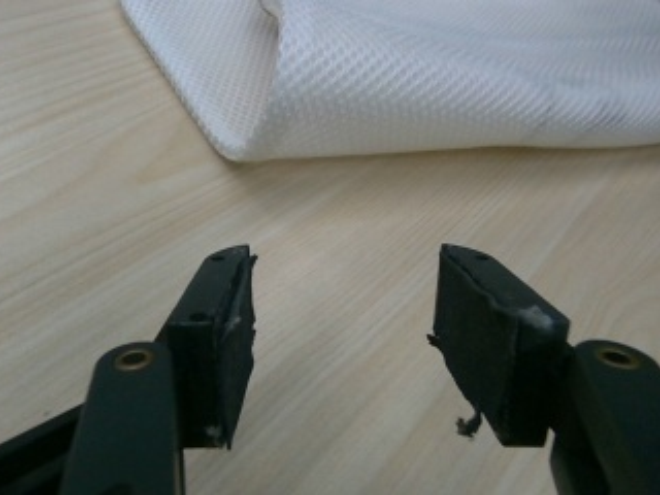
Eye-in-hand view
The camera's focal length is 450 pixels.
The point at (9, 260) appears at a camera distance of 0.138m.
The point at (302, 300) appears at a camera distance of 0.158m.
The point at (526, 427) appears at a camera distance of 0.077m.
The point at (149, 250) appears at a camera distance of 0.154m.
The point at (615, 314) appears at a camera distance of 0.193m.
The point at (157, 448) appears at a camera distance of 0.050m.
